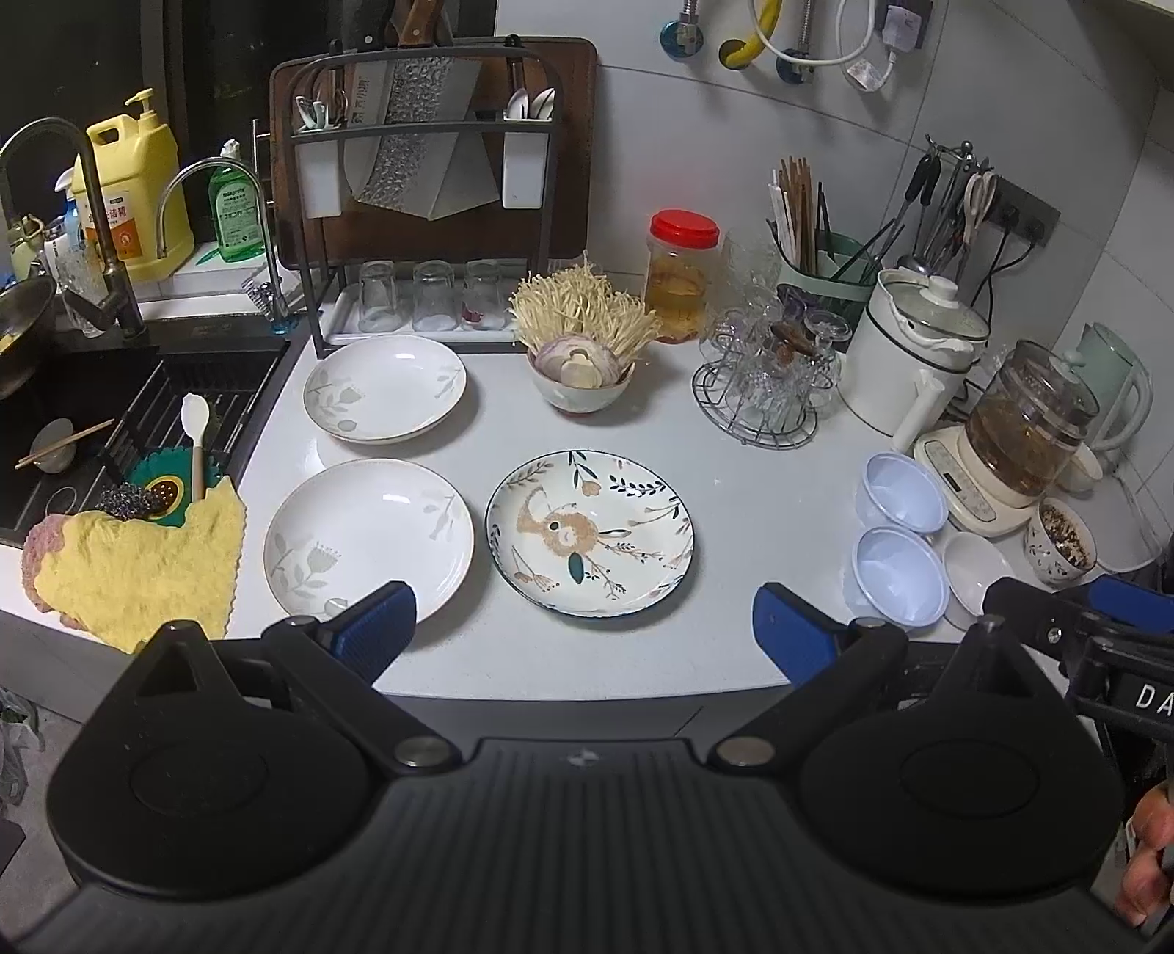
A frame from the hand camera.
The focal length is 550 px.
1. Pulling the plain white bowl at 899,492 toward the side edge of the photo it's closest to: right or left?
right
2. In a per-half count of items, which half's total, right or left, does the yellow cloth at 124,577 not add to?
right
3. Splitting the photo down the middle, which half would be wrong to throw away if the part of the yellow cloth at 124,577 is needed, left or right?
left
